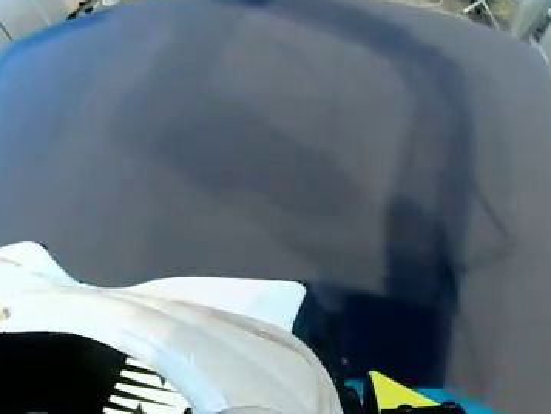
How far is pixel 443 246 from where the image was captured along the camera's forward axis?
1.102 ft

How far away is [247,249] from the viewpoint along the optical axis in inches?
14.19

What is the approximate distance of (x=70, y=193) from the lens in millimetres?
425

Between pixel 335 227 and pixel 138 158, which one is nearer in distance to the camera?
pixel 335 227

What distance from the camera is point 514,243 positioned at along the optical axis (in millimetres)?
326

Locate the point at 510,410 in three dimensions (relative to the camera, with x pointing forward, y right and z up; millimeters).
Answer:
(249, 263, -233)

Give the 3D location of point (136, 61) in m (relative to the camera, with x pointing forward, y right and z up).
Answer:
(0.515, -0.262, 0.266)

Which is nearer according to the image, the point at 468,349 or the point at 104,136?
the point at 468,349

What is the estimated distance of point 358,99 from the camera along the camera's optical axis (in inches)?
16.70

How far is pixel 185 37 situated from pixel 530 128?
23.59 inches

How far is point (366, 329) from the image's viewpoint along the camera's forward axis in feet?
1.025

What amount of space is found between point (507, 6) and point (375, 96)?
2.355 m

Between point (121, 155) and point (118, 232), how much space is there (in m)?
0.117

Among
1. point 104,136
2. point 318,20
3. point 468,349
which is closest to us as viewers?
point 468,349

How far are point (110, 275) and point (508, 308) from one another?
489 mm

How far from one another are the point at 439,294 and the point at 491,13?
229.7 centimetres

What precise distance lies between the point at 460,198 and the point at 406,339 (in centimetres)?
18.6

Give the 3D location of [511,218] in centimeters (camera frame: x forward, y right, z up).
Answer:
(33.8, 29.9, -0.7)

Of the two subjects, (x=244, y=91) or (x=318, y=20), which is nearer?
(x=244, y=91)

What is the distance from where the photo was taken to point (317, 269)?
343 mm

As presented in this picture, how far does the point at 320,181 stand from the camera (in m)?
0.382

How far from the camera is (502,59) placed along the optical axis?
45.0cm

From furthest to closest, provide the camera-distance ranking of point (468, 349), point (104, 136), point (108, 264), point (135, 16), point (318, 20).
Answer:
point (135, 16) > point (318, 20) > point (104, 136) > point (108, 264) > point (468, 349)
